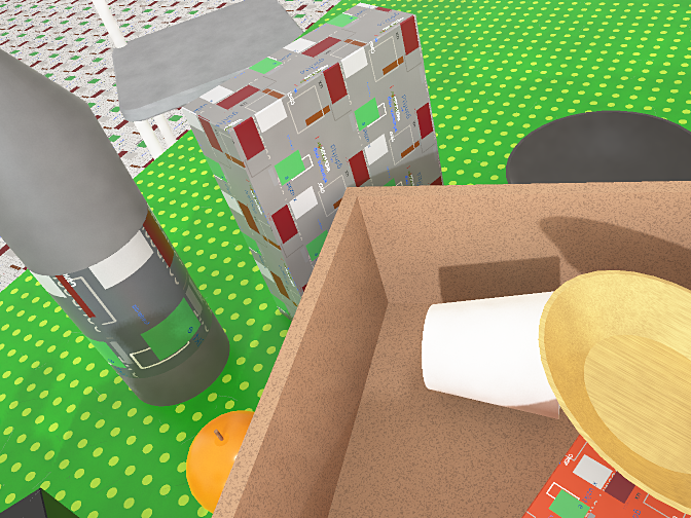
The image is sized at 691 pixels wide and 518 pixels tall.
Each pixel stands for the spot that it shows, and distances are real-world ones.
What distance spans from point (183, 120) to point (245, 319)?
6.046 feet

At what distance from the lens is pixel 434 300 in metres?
0.505

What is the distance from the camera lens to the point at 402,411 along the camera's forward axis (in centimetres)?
44.3

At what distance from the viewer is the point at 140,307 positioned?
0.438 m

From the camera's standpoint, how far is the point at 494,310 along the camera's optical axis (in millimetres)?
390

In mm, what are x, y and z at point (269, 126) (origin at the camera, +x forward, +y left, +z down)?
(391, 47, -83)

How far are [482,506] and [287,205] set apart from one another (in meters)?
0.235

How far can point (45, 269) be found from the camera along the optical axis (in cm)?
40.3

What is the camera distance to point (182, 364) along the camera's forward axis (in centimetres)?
48.4

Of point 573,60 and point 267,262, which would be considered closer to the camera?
point 267,262

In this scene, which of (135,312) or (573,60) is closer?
(135,312)

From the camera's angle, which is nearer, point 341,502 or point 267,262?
point 341,502

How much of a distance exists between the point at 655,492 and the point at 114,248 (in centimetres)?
33.6

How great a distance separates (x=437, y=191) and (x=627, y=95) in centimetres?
36.8

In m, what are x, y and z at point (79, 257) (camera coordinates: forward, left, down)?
(0.398, 0.167, -0.001)

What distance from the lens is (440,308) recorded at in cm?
41.1

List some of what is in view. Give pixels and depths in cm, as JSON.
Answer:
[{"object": "bottle", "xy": [69, 211], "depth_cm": 37.8}, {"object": "cup", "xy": [488, 353], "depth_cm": 37.7}, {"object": "box", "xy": [318, 136], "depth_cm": 42.0}, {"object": "plate", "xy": [682, 397], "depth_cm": 30.7}]

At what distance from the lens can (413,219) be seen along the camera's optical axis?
0.446 metres
